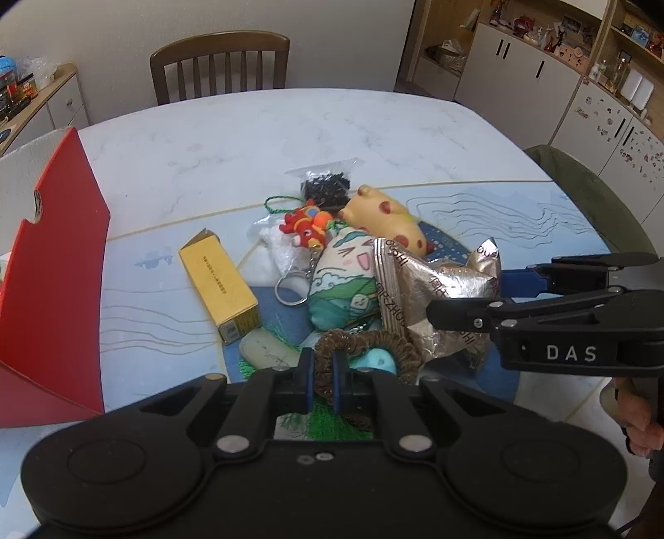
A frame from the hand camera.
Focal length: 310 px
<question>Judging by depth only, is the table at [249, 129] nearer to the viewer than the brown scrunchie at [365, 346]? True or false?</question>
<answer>false</answer>
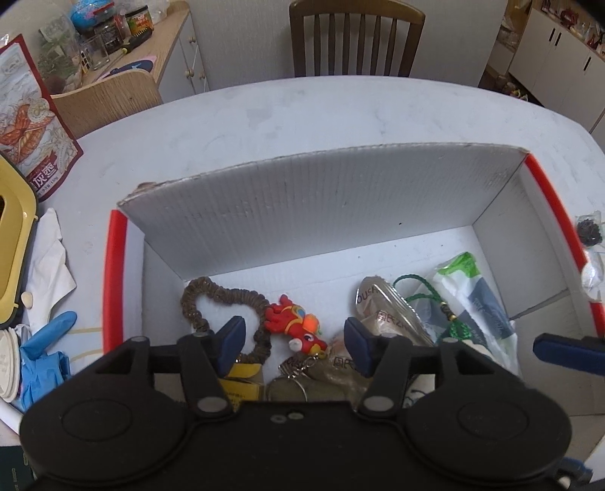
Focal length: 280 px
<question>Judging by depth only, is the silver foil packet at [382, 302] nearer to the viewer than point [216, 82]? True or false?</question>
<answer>true</answer>
